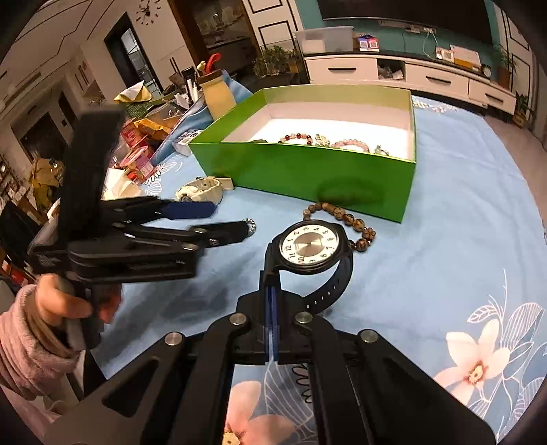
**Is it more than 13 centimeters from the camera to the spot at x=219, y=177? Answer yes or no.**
Yes

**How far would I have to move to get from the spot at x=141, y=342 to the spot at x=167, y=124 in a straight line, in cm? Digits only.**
57.0

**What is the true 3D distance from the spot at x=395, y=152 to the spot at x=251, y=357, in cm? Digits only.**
29.5

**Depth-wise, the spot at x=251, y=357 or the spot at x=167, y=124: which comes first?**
spot at x=251, y=357

